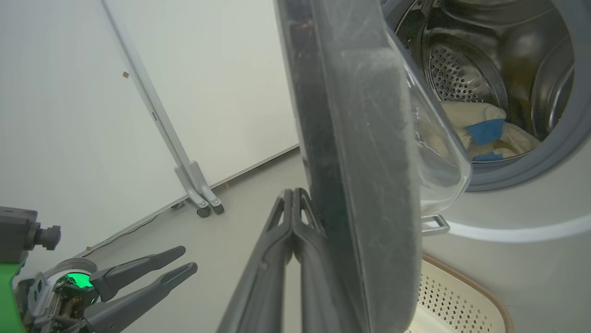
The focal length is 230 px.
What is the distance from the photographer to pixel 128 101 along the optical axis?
0.875m

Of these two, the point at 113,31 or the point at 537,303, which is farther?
the point at 113,31

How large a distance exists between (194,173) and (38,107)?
57.6 cm

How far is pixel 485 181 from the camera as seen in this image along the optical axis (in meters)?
0.326

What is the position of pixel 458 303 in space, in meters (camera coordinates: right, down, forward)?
(0.314, 0.265, 0.421)

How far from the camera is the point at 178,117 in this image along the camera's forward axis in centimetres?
98.2

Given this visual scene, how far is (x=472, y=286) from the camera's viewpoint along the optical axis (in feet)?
1.278

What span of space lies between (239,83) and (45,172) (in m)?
0.822

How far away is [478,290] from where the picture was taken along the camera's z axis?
1.247 ft

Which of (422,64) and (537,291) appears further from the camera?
(422,64)

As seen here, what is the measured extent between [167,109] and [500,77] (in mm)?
1110

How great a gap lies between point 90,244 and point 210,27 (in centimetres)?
105.7

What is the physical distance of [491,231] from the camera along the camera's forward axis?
1.124 ft

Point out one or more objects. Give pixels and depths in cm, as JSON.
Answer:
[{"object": "clothes", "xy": [485, 132], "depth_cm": 41.3}]

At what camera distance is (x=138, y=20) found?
2.671 feet

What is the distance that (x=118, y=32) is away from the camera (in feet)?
2.594

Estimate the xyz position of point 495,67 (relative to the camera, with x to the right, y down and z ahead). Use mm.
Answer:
(479, -230, 523)

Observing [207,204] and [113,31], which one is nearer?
[113,31]
